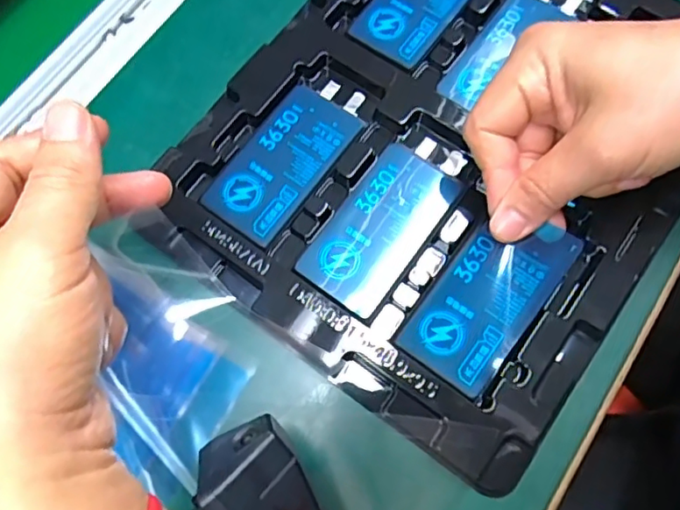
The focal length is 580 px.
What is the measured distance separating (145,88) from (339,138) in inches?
4.37

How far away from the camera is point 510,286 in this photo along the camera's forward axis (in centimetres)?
27.0

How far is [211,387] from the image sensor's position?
26.2 cm

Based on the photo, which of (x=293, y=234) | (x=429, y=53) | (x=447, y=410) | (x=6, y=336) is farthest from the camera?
(x=429, y=53)

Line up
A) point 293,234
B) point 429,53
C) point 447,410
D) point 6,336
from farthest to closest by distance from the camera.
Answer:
point 429,53 > point 293,234 > point 447,410 > point 6,336

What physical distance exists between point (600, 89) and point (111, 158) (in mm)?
233

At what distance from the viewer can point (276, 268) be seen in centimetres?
26.7

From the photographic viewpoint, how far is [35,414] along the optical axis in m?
0.142

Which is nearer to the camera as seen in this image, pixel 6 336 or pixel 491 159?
pixel 6 336

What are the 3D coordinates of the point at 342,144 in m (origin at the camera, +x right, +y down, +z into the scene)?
(0.001, -0.056, 0.293)

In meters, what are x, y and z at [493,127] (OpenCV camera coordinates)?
(0.065, -0.054, 0.248)

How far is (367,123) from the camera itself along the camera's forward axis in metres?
0.300

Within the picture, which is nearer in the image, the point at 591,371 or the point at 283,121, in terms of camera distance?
the point at 591,371

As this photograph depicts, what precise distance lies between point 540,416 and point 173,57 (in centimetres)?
26.1

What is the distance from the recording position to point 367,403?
259 millimetres

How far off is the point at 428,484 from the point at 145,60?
26.1cm

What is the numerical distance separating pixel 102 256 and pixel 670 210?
0.886 feet

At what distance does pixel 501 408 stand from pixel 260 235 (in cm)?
13.3

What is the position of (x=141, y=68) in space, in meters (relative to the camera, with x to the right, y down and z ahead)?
(-0.110, -0.103, 0.315)

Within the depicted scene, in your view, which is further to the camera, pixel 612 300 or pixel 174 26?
pixel 174 26

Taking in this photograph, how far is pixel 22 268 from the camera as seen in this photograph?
0.475 ft

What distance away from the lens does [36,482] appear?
14.1 centimetres

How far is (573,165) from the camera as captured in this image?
22.9 cm
